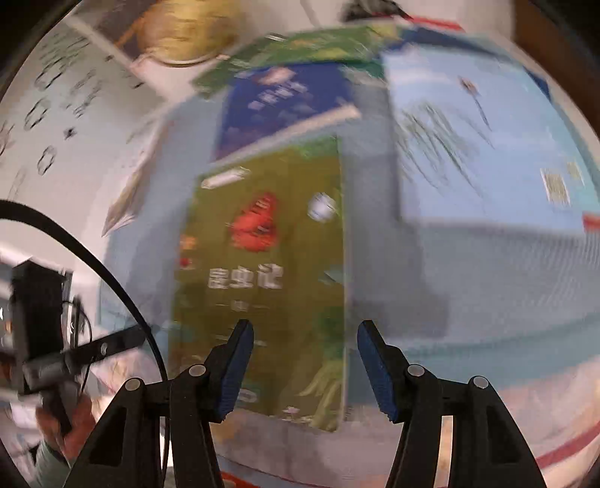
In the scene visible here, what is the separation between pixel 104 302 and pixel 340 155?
402 mm

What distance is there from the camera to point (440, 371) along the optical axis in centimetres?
11.0

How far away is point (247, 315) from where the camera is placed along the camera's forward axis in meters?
0.152

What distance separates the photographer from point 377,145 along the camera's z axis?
156 mm

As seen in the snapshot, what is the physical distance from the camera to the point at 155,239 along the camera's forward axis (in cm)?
23.4

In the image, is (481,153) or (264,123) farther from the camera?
(264,123)

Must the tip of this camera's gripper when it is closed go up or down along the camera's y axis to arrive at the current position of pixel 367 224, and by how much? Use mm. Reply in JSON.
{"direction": "up", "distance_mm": 63}

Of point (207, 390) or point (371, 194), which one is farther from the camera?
point (371, 194)

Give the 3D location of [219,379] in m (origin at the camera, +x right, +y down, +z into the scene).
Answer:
(-0.027, 0.038, 0.067)

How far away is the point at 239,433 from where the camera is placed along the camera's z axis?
0.479 ft

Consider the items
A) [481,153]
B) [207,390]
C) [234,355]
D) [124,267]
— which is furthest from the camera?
[124,267]

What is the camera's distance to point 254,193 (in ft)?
0.579

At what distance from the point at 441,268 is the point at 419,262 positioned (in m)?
0.015

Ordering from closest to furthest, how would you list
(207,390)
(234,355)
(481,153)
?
(207,390) < (234,355) < (481,153)

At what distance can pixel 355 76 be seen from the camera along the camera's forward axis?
0.596 feet

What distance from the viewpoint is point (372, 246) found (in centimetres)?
14.2

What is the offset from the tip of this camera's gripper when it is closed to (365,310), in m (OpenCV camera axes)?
(0.037, -0.009, 0.006)

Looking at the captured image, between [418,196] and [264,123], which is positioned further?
[264,123]

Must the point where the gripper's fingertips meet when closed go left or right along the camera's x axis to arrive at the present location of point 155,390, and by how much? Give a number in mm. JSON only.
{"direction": "left", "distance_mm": 51}

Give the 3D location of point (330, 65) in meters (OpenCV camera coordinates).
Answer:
(0.034, -0.238, 0.200)

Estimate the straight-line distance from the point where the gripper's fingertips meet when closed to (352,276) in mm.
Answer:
44

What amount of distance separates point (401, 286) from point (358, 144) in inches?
4.44

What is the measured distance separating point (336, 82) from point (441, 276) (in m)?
0.214

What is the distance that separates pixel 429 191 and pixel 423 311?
8.1cm

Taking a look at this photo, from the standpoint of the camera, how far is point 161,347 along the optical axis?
0.194m

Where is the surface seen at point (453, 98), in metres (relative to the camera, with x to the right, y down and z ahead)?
(0.137, -0.150, 0.133)

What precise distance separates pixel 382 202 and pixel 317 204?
0.145 feet
